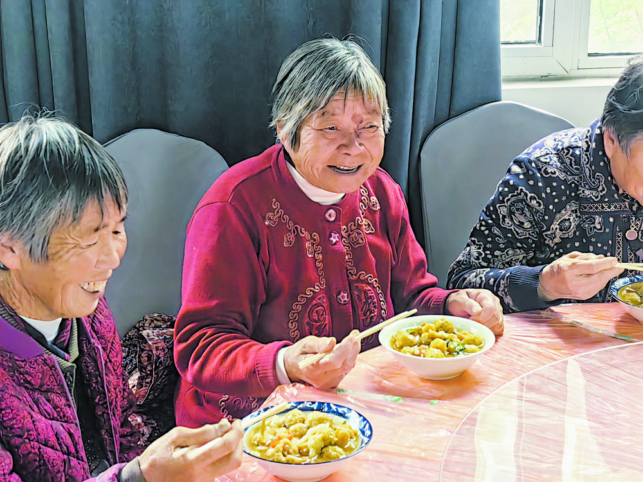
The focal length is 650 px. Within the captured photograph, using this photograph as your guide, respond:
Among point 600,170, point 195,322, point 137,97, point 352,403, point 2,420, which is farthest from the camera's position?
point 137,97

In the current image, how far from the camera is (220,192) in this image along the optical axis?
1.47 meters

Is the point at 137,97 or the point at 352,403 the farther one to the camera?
the point at 137,97

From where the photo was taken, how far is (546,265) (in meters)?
1.53

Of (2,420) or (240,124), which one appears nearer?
(2,420)

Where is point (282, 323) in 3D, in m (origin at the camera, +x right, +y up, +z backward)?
(-0.09, -0.19, -1.46)

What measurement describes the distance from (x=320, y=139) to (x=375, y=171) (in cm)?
28

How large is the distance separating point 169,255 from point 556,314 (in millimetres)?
1075

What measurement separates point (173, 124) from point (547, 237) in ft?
3.82

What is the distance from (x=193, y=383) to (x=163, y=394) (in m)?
0.29

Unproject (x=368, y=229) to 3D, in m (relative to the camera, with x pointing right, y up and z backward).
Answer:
(0.11, 0.03, -1.57)

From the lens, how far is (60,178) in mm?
902

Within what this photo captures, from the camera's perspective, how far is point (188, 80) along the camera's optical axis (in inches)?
79.0

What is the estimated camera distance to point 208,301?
1.34 metres

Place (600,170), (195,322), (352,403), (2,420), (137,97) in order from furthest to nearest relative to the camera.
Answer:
(137,97)
(600,170)
(195,322)
(352,403)
(2,420)

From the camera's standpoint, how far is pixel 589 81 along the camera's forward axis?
260cm

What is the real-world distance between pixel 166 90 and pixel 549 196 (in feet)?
3.89

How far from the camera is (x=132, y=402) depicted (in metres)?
1.31

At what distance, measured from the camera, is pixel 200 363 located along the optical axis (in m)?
1.29

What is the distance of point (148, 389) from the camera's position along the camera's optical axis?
1540 millimetres

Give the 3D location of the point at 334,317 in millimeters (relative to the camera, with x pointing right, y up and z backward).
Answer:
(29, -176, -1491)

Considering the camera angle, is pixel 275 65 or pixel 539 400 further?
pixel 275 65

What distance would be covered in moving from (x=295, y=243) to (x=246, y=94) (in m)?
0.79
